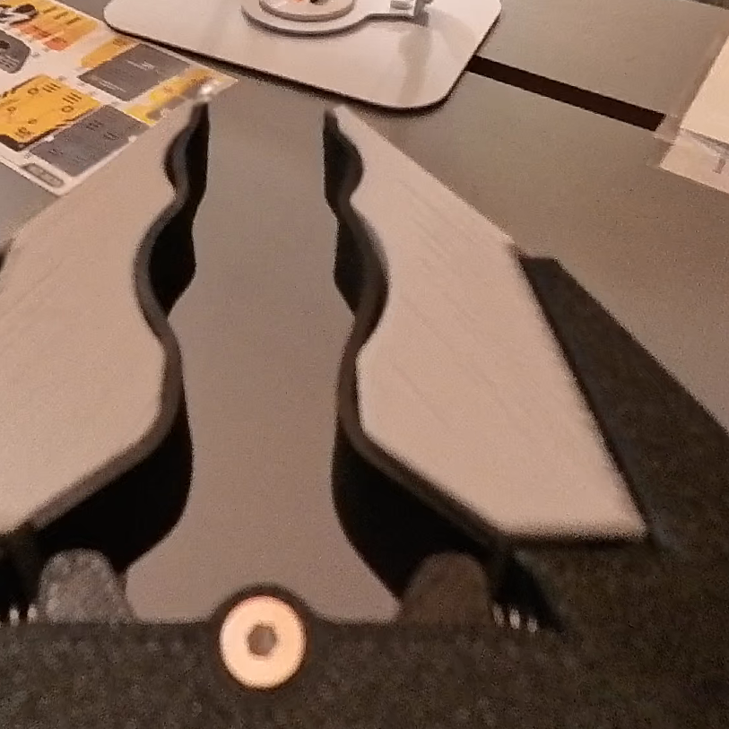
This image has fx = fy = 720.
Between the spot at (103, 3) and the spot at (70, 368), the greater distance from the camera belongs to the spot at (103, 3).
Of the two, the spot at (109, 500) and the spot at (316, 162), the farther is the spot at (316, 162).
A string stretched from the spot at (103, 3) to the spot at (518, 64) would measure 26.9 cm.
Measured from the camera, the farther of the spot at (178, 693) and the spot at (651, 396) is the spot at (651, 396).
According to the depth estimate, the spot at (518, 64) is 40.8 cm from the camera.
